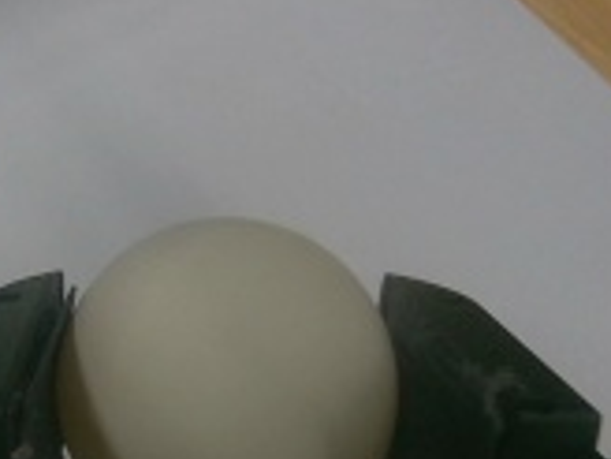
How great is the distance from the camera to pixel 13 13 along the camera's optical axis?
1.039ft

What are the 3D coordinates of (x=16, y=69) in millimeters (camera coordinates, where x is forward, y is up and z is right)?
(305, 63, -111)

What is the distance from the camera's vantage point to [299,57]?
1.138ft

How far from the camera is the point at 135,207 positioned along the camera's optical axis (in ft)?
0.959

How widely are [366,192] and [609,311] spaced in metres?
0.100

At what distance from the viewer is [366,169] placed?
33.0 centimetres

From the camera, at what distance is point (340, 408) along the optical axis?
0.088 m

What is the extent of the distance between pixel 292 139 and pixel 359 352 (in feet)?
0.787

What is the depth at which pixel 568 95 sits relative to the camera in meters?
0.377

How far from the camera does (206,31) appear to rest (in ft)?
1.114

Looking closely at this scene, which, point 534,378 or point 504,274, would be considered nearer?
point 534,378

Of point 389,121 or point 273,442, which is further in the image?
point 389,121

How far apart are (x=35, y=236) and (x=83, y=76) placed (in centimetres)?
7.3

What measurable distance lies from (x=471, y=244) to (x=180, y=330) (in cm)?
25.2

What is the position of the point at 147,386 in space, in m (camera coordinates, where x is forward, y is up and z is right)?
(0.083, -0.016, -0.017)

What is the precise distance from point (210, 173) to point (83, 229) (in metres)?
0.054

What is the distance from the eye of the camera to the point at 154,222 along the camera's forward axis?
0.292 m

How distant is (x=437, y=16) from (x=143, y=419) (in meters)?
0.325

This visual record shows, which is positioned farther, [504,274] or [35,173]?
[504,274]

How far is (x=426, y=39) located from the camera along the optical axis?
14.62 inches

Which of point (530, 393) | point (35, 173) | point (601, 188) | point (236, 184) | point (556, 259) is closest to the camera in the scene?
point (530, 393)

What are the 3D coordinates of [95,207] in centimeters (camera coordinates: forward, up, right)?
(28.7, 0.8, -7.6)

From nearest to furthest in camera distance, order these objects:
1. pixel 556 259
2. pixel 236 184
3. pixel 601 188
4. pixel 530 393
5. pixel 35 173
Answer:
1. pixel 530 393
2. pixel 35 173
3. pixel 236 184
4. pixel 556 259
5. pixel 601 188
